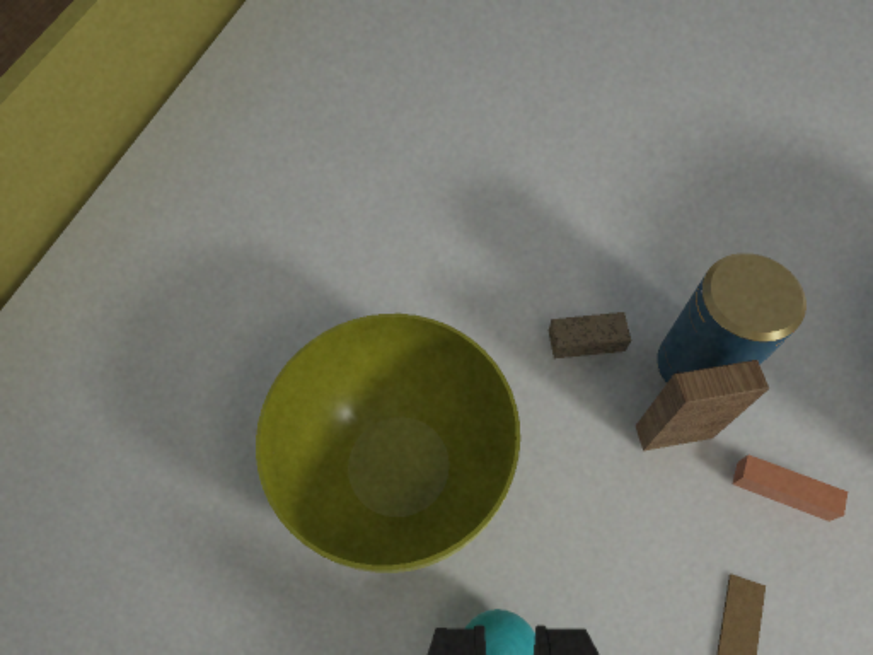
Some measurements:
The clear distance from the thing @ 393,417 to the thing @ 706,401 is 4 inches.
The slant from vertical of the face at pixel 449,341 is 5°.
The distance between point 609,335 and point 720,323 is 4 inches.
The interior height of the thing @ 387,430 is 3 inches.
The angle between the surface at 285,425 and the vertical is 16°.
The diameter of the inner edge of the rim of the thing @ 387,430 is 7 inches.
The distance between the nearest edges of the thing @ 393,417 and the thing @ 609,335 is 3 inches.
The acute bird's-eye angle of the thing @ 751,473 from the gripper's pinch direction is 23°.
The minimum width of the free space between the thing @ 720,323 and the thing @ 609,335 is 1 inch.
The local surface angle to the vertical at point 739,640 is 90°.
